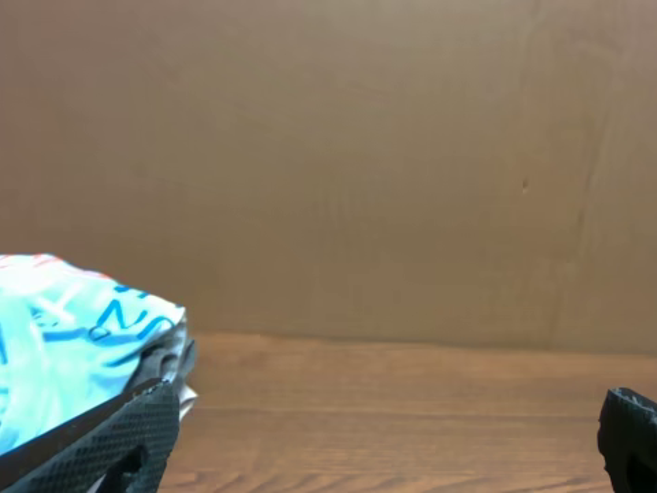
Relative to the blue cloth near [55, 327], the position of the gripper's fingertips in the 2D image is lower.
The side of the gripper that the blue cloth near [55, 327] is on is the left.
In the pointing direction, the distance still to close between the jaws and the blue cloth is 209 millimeters.
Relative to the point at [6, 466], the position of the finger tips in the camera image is higher.
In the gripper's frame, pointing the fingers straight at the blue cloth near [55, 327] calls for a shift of 262 millimeters left and 135 millimeters down.
